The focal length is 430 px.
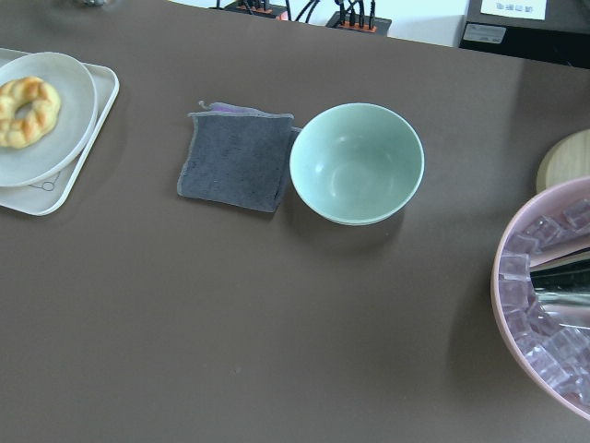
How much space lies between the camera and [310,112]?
1.709ft

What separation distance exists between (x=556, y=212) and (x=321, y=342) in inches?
9.79

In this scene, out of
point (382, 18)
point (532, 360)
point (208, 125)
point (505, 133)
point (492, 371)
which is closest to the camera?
point (532, 360)

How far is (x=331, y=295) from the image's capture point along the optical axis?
44.5 centimetres

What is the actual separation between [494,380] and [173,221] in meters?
0.37

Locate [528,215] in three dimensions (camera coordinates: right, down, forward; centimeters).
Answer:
(19.8, -0.4, 36.3)

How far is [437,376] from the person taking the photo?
0.41 meters

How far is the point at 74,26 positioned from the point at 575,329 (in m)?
0.73

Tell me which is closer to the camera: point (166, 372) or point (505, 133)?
point (166, 372)

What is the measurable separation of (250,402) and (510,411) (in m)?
0.24

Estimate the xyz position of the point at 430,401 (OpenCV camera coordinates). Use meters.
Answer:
(0.125, 0.169, 0.399)

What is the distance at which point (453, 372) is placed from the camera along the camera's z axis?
15.89 inches

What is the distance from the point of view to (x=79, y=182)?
537 mm

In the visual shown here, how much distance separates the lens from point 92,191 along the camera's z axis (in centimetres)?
53.1

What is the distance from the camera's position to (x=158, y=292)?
475mm

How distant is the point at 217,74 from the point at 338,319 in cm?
35.2

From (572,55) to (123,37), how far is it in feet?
2.03

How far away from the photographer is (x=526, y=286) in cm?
34.7

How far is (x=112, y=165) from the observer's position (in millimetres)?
538

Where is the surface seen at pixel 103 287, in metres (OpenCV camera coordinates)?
(-0.219, 0.077, 0.486)

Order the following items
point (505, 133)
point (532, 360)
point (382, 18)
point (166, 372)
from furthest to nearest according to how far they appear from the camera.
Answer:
point (382, 18), point (505, 133), point (166, 372), point (532, 360)

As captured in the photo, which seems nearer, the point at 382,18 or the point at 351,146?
the point at 351,146

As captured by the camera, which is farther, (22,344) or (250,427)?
(22,344)
